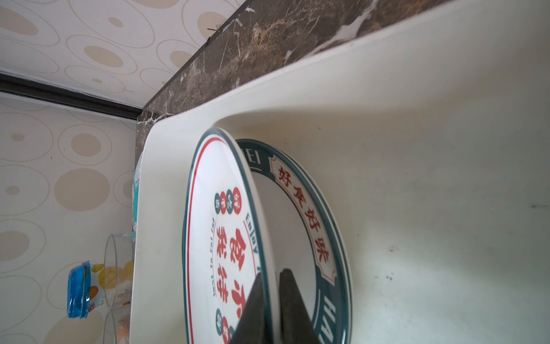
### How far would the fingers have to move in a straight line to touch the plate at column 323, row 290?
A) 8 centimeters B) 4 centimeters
B

